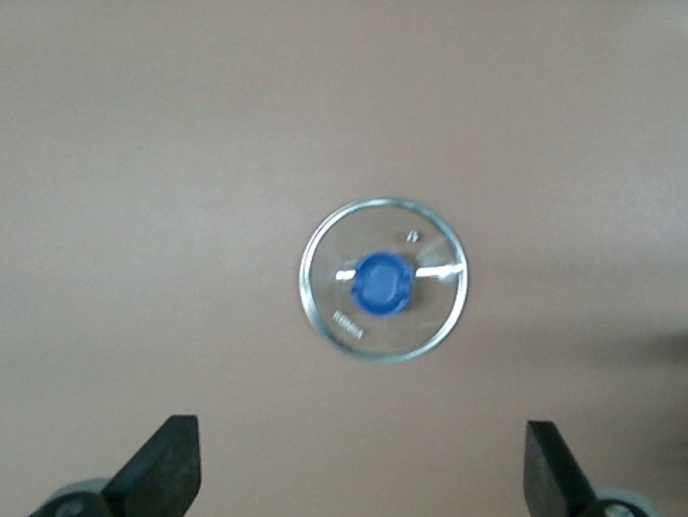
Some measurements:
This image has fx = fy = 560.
More than 7 cm wide: is that true of the blue knob? Yes or no?
=> No
camera to the blue knob distance pls
Tell me briefly.
=> 52.6 cm from the camera.
